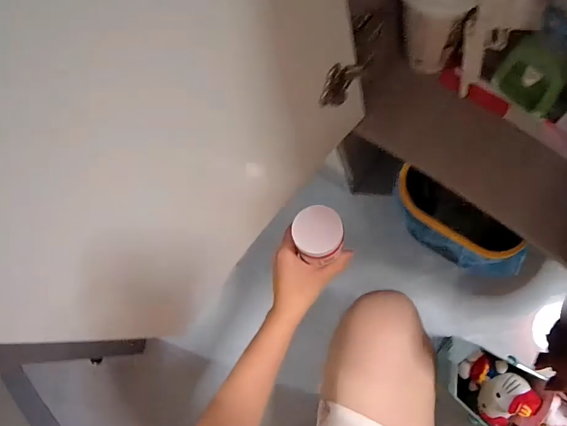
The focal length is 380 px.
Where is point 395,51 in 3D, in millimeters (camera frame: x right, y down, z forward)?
(131, -214, 442)

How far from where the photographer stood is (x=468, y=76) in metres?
0.382

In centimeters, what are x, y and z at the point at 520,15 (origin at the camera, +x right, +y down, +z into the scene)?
(21.5, -21.0, 28.4)

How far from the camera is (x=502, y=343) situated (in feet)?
2.012

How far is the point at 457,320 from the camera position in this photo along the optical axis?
25.39 inches

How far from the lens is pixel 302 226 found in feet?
1.352

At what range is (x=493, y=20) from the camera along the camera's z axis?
0.304 meters

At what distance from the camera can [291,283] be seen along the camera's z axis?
0.438 m

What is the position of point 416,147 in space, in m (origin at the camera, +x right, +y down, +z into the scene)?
(0.154, -0.081, 0.427)

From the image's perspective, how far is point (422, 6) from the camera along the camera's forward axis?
1.036ft

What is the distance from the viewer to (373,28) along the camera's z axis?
34.9 centimetres

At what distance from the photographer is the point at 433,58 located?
39.2 centimetres
